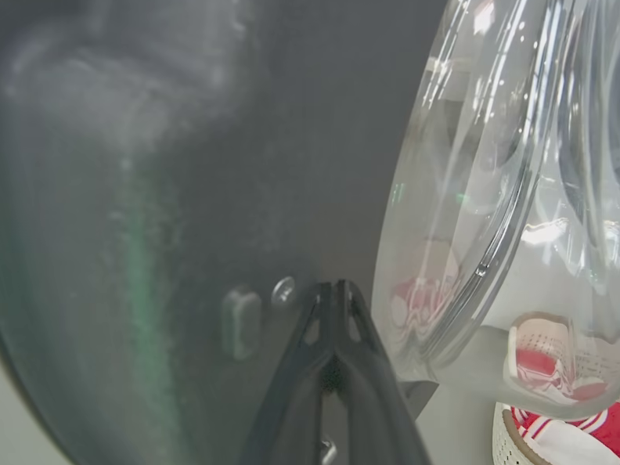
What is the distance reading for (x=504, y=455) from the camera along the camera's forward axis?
425mm

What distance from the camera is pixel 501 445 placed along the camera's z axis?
1.403 feet

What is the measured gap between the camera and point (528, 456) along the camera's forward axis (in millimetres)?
380

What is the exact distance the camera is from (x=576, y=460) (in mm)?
409
